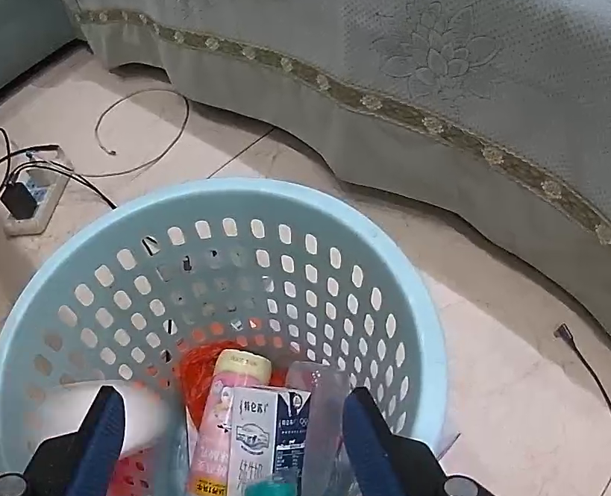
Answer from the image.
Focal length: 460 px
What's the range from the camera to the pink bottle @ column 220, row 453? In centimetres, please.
About 35.1 centimetres.
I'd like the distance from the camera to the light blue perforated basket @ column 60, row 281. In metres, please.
About 0.284 metres.
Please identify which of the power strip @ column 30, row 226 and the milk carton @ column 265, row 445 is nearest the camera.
The milk carton.
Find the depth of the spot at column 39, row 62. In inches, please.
About 46.0 inches.
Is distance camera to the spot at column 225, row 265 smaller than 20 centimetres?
No.
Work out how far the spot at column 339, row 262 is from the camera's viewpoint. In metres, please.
About 0.307 metres.
